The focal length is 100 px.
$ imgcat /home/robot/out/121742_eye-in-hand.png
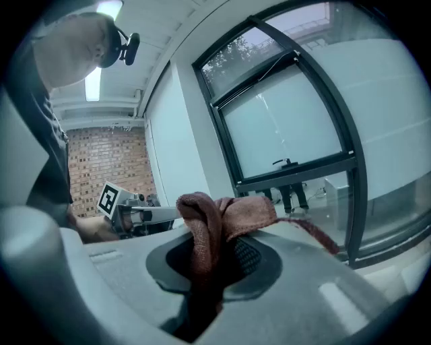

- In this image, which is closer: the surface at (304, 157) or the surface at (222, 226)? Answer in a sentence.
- From the camera's viewpoint, the closer of the surface at (304, 157) and the surface at (222, 226) is the surface at (222, 226).
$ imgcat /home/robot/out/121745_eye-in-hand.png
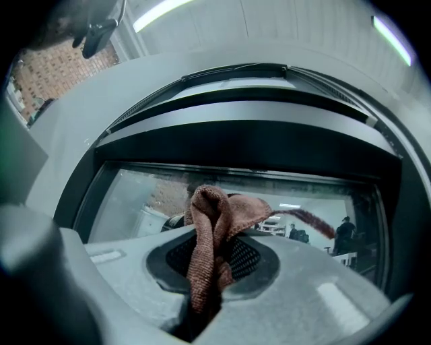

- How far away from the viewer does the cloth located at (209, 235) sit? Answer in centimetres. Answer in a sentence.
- The depth of the cloth located at (209, 235) is 8.0 cm.
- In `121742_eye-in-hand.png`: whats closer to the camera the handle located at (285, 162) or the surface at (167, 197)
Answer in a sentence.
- In the depth comparison of the handle located at (285, 162) and the surface at (167, 197), the closer one is the handle located at (285, 162).
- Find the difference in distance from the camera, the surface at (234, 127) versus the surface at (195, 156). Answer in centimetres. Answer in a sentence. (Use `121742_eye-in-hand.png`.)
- With the surface at (195, 156) set to zero depth, the surface at (234, 127) sits at 15.9 cm.
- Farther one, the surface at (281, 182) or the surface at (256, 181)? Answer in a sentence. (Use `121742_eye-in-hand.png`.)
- Of the surface at (281, 182) and the surface at (256, 181), the more remote from the camera is the surface at (256, 181).
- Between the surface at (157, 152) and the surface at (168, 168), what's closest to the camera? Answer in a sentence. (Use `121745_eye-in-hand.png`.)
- Of the two, the surface at (157, 152) and the surface at (168, 168), the one nearest the camera is the surface at (157, 152).
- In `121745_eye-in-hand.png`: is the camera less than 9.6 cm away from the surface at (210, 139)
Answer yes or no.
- no
